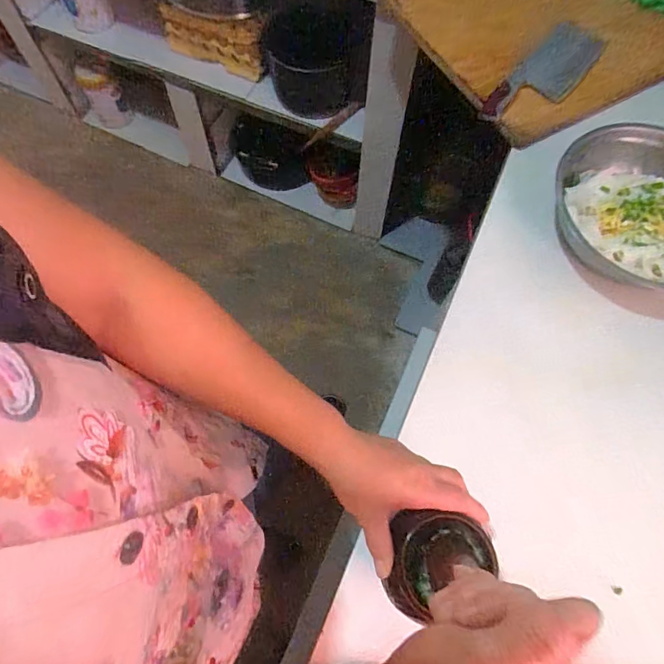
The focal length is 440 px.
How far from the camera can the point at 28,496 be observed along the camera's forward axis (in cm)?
14.7

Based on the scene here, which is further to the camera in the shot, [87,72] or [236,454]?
[87,72]

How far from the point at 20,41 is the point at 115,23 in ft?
1.567

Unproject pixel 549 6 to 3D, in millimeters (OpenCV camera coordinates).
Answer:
(338, -506, 689)

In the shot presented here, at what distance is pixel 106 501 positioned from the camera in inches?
6.69

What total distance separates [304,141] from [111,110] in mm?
735

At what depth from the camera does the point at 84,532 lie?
0.526 feet

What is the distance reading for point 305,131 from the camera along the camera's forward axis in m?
1.221

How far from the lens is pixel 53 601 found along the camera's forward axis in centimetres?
14.9

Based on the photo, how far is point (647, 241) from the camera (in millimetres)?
528

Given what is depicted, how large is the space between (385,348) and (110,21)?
1.193m

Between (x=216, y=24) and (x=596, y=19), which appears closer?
(x=596, y=19)

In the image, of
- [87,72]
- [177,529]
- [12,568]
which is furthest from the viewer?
[87,72]

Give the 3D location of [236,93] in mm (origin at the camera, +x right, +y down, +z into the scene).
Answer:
(-260, -651, 1208)

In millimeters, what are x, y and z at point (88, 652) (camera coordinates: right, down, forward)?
(-86, 113, 156)

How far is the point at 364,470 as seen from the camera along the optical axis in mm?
340

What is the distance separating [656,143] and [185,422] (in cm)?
66.0

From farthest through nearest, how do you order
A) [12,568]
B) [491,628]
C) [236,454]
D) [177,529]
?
[236,454], [177,529], [491,628], [12,568]

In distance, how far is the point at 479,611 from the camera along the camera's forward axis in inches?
8.28

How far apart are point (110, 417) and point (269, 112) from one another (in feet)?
3.998

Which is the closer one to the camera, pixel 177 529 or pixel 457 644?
pixel 457 644

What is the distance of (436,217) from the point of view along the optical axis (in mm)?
1328

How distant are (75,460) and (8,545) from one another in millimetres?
31
